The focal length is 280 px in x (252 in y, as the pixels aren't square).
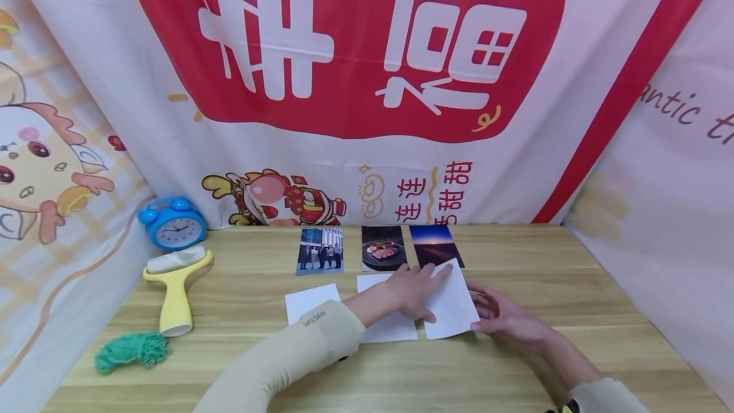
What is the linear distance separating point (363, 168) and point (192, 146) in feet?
1.163

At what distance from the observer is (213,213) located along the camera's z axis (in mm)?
672

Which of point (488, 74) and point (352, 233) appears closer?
point (488, 74)

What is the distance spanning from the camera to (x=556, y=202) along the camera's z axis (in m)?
0.701

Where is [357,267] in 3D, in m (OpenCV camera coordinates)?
(-0.033, 0.152, 0.616)

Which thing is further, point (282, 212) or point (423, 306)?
point (282, 212)

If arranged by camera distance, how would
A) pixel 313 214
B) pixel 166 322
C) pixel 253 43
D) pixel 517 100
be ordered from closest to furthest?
pixel 253 43 < pixel 166 322 < pixel 517 100 < pixel 313 214

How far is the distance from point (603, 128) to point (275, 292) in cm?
76.4

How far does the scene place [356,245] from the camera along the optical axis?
66.8 cm

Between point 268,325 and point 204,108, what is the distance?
0.459 metres

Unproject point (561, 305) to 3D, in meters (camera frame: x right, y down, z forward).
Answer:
(0.377, 0.221, 0.549)

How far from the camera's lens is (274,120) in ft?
1.702

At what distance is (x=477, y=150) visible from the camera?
0.608 m

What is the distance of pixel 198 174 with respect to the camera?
60.7 centimetres

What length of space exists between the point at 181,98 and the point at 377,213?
478 millimetres

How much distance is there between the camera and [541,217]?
2.436 feet

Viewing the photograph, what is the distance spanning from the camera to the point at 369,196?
25.95 inches

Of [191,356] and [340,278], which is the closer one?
[191,356]

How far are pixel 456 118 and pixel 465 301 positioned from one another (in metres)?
0.392

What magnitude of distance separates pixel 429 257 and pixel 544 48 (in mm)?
488

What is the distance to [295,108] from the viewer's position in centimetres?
50.1

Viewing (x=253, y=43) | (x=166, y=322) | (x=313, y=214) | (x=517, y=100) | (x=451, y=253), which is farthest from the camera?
(x=313, y=214)

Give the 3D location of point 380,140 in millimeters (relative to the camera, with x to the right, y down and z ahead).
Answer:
(17, -149, 567)
